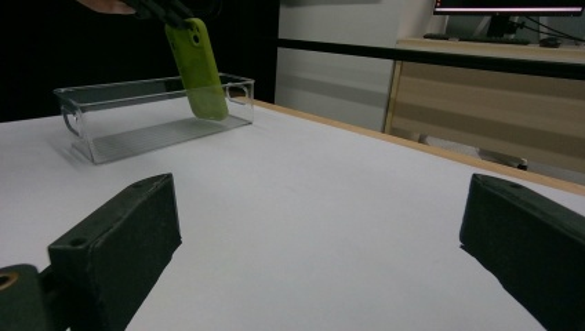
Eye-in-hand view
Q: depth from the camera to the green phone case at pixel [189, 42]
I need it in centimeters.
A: 44.0
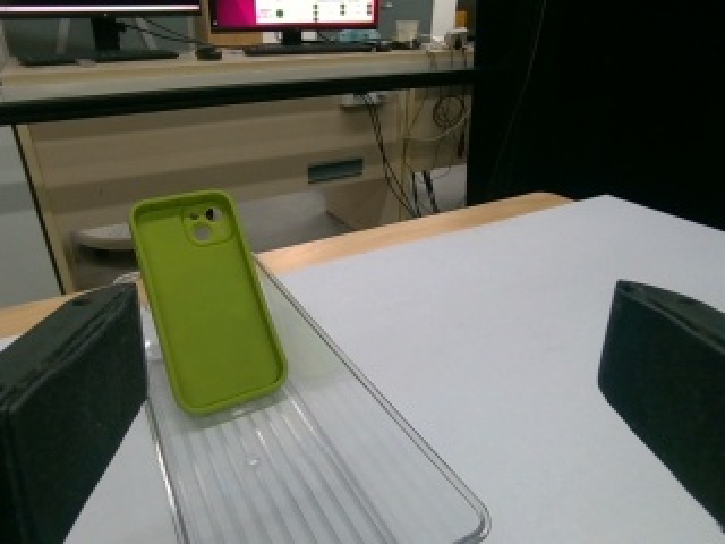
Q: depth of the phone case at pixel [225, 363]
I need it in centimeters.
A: 32.6
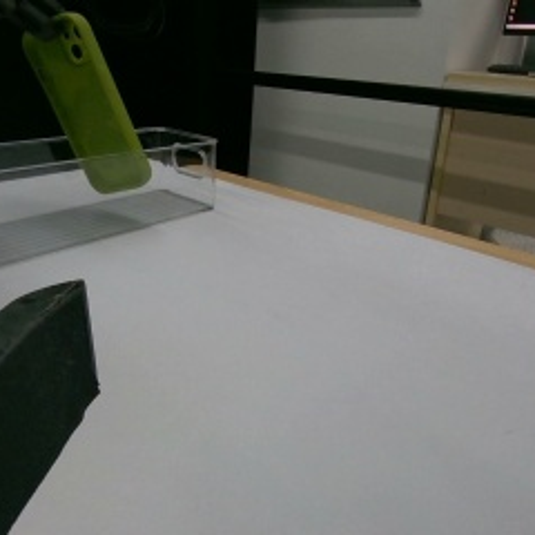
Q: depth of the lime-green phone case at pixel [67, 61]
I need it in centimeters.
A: 41.8
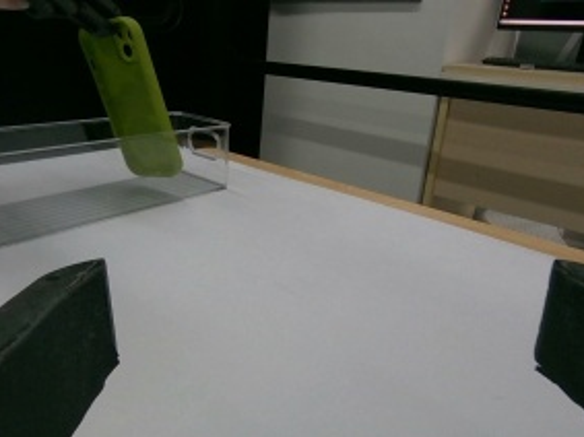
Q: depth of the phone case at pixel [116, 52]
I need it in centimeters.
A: 42.5
